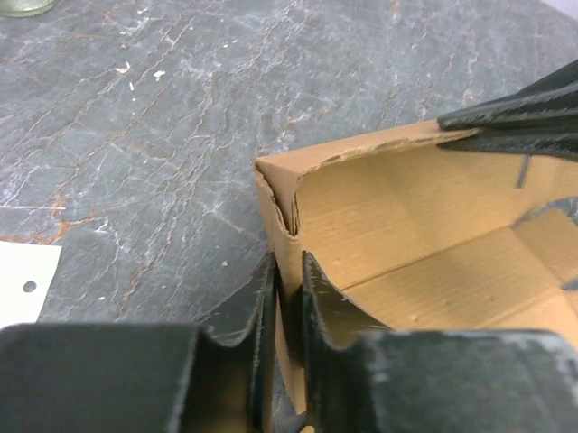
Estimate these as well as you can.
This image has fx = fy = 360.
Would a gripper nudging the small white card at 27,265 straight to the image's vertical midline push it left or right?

right

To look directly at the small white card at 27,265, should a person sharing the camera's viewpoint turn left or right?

left

